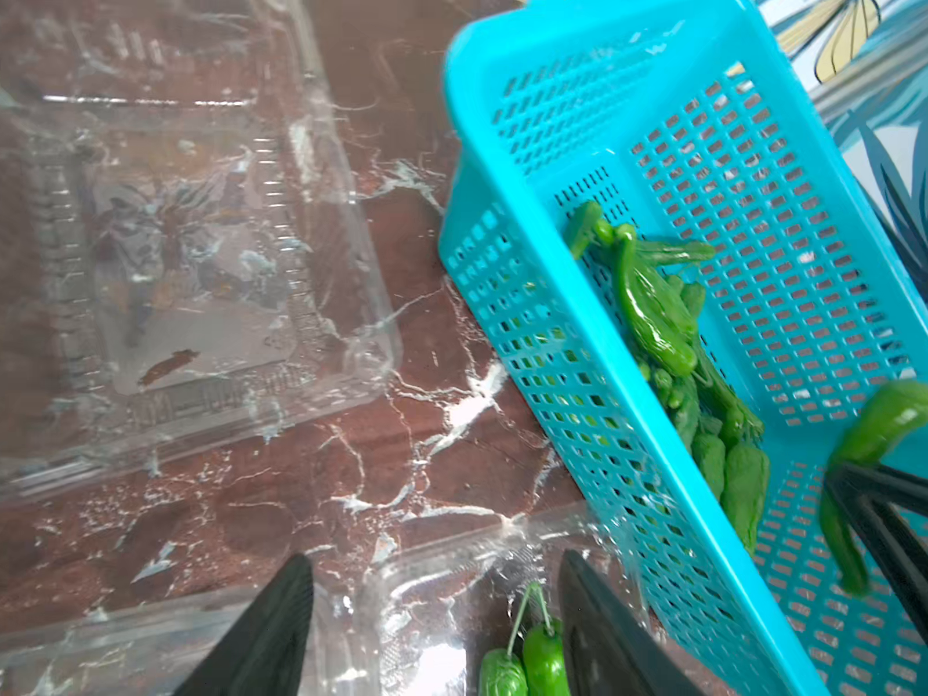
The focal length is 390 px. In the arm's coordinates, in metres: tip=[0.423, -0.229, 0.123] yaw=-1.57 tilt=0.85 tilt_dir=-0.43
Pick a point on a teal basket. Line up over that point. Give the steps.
Teal basket: at (641, 105)
Where the gripper would land: (339, 518)
Gap right in the image: about 0.196 m
Gap up in the image: about 0.264 m
Image right, in the arm's axes = (cos(yaw), sin(yaw)) = (cos(-1.57), sin(-1.57)) = (0.001, -1.000)
Image up, in the arm's axes = (-sin(yaw), cos(yaw)) = (1.000, 0.001)
Move = gap right * image right + gap up * image up = 0.196 * (0.001, -1.000) + 0.264 * (1.000, 0.001) = (0.264, -0.196) m
Goal = tip + move = (0.423, -0.229) + (0.264, -0.196) = (0.687, -0.425) m
Length of the move = sqrt(0.264^2 + (-0.196)^2) = 0.329 m
Already lined up (within 0.02 m)? 0.329 >= 0.02, so no
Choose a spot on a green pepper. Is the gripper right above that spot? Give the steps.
Green pepper: at (660, 339)
Where the gripper would land: (339, 518)
Gap right in the image: about 0.189 m
Gap up in the image: about 0.095 m
Image right, in the arm's axes = (cos(yaw), sin(yaw)) = (cos(-1.57), sin(-1.57)) = (0.001, -1.000)
Image up, in the arm's axes = (-sin(yaw), cos(yaw)) = (1.000, 0.001)
Move = gap right * image right + gap up * image up = 0.189 * (0.001, -1.000) + 0.095 * (1.000, 0.001) = (0.095, -0.189) m
Goal = tip + move = (0.423, -0.229) + (0.095, -0.189) = (0.518, -0.418) m
Length of the move = sqrt(0.095^2 + (-0.189)^2) = 0.212 m
Lined up (within 0.02 m)? 0.212 >= 0.02, so no
